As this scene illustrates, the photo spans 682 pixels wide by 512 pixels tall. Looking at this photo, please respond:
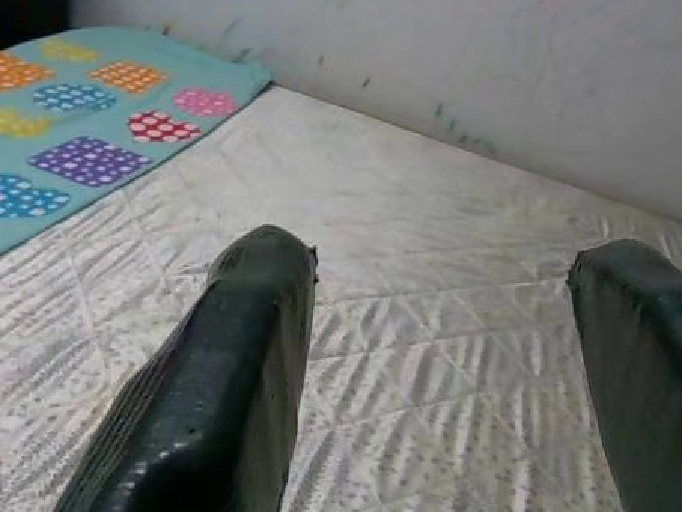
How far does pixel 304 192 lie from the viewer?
1.005 meters

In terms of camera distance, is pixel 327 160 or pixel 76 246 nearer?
pixel 76 246

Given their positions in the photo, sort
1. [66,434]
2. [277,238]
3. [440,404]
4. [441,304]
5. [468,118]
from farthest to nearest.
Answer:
[468,118]
[441,304]
[440,404]
[66,434]
[277,238]

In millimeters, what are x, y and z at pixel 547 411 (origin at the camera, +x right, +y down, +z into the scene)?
(238, 180, 694)

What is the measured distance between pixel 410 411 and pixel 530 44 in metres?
0.886

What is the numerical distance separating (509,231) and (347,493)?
0.621 m

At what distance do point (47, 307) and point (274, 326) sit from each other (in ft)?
2.232

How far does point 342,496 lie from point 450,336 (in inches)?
11.03

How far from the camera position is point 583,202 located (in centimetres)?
122.2

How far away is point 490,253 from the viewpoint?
0.965 meters

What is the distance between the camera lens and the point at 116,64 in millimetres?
1252

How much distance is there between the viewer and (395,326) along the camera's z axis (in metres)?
0.764

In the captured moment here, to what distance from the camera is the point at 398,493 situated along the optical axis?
566 millimetres

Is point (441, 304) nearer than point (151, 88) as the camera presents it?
Yes

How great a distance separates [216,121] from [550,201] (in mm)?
668

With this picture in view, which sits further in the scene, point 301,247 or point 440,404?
point 440,404

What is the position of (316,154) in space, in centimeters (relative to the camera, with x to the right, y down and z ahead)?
(-4.4, -18.8, 113.5)

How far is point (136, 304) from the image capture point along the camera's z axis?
70.7 cm

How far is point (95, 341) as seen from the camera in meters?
0.652

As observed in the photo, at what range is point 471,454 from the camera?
2.039 ft

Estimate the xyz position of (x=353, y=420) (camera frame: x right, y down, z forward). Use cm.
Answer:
(1.3, 16.7, 62.6)

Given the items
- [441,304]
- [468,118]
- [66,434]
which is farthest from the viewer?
[468,118]

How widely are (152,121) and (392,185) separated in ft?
1.428
